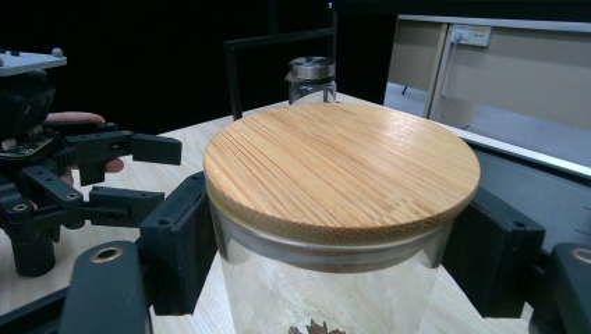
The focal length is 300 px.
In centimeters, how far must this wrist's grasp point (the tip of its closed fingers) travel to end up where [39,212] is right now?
15.2

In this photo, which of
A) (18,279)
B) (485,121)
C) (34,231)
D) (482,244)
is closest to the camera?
(482,244)

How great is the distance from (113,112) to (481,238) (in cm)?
94.0

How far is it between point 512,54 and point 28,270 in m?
1.69

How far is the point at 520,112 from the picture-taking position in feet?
4.50

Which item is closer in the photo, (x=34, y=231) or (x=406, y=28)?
(x=34, y=231)

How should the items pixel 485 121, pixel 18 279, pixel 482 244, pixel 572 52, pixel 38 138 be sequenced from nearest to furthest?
1. pixel 482 244
2. pixel 38 138
3. pixel 18 279
4. pixel 572 52
5. pixel 485 121

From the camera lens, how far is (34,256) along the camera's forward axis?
22.7cm

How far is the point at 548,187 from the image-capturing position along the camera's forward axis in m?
0.32

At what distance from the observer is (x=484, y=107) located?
95.51 inches

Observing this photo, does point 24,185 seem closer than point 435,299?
Yes

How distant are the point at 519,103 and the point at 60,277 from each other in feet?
5.54

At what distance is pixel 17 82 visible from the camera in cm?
18.4

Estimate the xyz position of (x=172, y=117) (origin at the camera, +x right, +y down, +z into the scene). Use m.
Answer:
(-0.384, -0.155, 0.946)

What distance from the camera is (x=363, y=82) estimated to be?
1.41m

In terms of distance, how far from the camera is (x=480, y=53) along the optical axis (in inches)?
55.85

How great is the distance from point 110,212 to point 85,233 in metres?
0.14

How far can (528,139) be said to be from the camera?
6.419 feet

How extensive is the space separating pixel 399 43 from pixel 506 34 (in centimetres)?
54.3

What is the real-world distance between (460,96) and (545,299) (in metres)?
1.74

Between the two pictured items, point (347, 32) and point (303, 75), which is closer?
point (303, 75)

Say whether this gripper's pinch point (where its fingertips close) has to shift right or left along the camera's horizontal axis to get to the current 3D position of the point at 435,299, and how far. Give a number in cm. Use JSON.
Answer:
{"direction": "right", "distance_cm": 9.1}

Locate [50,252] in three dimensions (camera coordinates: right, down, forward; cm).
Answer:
(-19.3, 6.8, 23.7)

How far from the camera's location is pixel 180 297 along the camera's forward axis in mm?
71

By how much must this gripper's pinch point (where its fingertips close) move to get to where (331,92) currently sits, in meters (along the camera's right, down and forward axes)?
(0.034, -0.096, 0.252)

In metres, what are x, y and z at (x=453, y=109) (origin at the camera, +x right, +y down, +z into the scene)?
(0.966, -0.353, 1.836)

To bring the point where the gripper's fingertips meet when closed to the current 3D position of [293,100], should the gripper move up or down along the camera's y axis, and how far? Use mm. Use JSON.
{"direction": "up", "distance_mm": 89}
